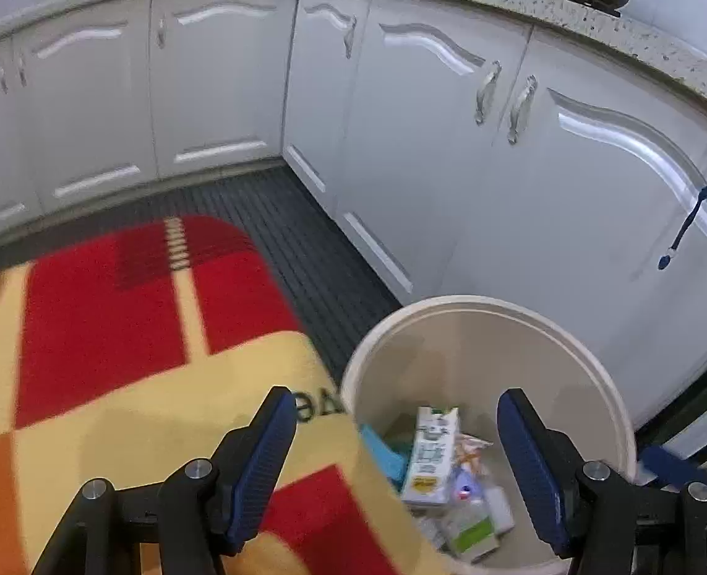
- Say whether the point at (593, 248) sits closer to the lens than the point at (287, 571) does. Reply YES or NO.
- NO
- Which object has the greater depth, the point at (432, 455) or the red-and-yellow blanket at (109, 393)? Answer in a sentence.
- I'd go with the point at (432, 455).
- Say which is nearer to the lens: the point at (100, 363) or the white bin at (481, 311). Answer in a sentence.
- The point at (100, 363) is nearer the lens.
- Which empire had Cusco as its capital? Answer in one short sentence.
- Cusco was the capital of the Inca Empire.
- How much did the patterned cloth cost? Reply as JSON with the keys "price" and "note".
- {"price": null, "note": "The photo can't show what the cloth cost."}
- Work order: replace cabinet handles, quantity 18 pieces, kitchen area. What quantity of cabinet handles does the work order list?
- 18 pieces
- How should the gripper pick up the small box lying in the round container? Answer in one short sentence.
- Reach in from above and grip it gently by its sides so it isn't crushed.
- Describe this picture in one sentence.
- A gripper's black fingers are in front of a colourful cloth-covered surface and a round pale container holding small packages, with white cabinets behind.
